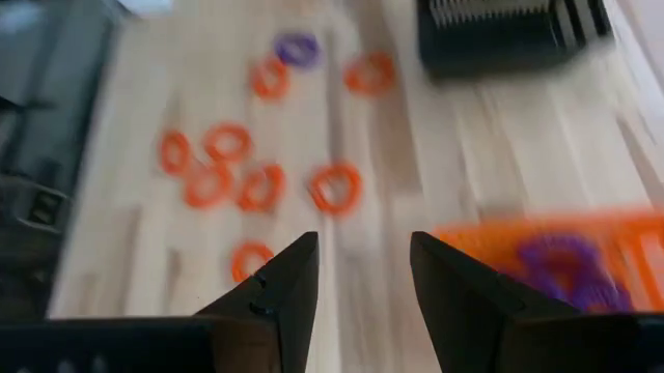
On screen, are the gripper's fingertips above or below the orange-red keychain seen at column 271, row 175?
below
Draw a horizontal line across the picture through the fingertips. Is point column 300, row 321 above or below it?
below
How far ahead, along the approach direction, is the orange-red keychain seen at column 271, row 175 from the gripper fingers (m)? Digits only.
0.243
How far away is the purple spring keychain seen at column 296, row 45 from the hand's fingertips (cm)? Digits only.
37.3
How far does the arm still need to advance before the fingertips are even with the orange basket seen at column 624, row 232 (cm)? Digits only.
11.8
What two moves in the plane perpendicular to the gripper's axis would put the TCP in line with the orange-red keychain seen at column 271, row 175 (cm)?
8.2 left, 5.9 down
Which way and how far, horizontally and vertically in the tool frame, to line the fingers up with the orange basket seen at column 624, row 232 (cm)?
19.6 right, 6.0 down
